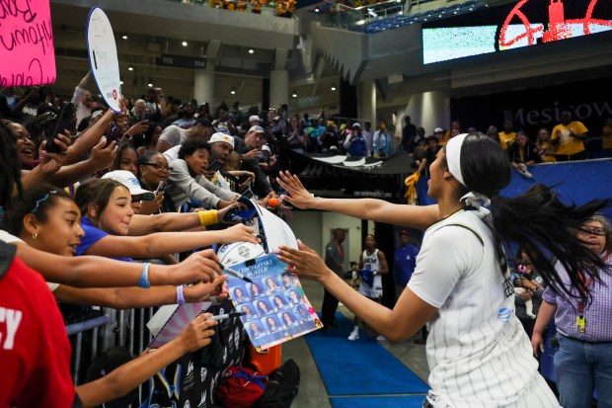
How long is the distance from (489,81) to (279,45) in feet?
29.4

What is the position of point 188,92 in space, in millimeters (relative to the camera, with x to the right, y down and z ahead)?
(-6530, -6175, 27891)

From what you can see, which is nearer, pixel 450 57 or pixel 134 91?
pixel 450 57

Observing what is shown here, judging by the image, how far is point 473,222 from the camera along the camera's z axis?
1.83 meters

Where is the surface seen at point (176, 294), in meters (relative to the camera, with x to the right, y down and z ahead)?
(-0.56, 0.39, 2.18)

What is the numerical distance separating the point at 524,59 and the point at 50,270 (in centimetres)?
1799

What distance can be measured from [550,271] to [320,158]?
27.2ft

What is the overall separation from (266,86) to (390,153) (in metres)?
12.8

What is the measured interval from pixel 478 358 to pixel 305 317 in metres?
0.69

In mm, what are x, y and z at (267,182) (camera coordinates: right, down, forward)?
(-537, -299, 6941)

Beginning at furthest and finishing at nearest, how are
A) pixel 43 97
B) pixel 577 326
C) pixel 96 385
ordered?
pixel 43 97 → pixel 577 326 → pixel 96 385

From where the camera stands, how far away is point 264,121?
14.3 metres

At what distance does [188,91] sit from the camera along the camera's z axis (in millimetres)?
27797

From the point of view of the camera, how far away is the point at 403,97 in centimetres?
2316

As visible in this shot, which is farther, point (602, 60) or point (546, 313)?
point (602, 60)

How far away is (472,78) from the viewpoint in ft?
61.7

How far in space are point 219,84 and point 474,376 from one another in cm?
2669

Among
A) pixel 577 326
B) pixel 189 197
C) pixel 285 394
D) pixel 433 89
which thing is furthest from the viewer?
pixel 433 89

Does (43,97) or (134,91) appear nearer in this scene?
(43,97)

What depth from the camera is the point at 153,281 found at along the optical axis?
5.99 feet

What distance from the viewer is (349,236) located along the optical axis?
1753cm

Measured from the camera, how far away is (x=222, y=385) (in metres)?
4.99

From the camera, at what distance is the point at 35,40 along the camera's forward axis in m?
3.17
